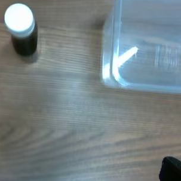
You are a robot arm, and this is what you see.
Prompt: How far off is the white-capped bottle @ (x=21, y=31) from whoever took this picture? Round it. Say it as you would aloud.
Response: nineteen centimetres

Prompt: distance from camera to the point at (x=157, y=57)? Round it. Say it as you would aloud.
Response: thirty-four centimetres

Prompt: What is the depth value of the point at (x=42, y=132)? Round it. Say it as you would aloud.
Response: twenty-nine centimetres

